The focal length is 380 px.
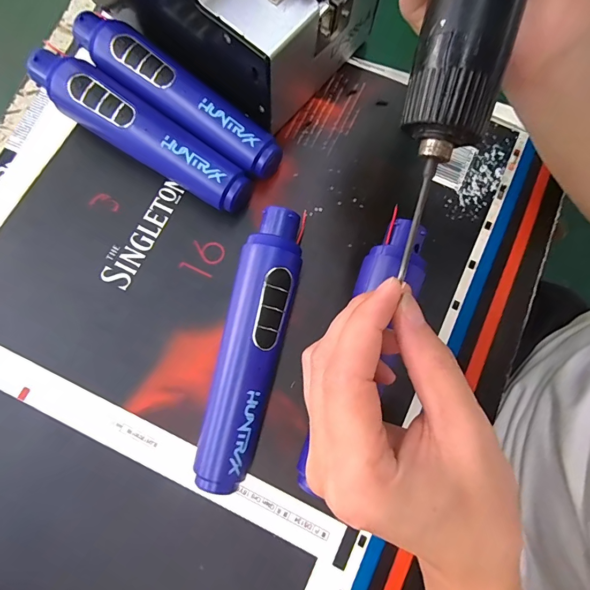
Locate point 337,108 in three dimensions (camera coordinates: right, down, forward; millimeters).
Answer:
(33, -145, 298)

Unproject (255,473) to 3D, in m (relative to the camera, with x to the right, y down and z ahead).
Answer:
(-0.025, 0.115, 0.246)

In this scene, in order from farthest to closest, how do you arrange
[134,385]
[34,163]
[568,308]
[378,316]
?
[568,308] → [34,163] → [134,385] → [378,316]

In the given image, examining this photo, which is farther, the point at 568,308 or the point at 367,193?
the point at 568,308

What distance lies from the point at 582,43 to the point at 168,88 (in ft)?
0.78

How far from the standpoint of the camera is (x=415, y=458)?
0.491ft

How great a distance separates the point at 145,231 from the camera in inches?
10.88

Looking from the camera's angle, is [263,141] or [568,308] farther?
[568,308]

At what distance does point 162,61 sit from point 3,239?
0.544 feet

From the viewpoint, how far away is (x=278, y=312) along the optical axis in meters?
0.23

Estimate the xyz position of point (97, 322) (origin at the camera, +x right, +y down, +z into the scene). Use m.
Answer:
(-0.135, 0.019, 0.261)

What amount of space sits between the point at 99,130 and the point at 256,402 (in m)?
0.22

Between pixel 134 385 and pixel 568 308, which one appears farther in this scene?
pixel 568 308

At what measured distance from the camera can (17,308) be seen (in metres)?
0.26

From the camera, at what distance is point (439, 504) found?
14.5 centimetres

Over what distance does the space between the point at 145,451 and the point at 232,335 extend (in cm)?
9.6

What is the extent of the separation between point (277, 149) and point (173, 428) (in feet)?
0.66

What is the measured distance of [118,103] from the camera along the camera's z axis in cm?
25.7

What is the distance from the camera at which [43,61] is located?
0.880 ft

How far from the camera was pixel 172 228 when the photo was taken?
27.8cm

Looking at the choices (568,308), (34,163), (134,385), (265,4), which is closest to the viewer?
(265,4)

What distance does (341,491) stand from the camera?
14.1 centimetres

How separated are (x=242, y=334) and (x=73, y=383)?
123 millimetres
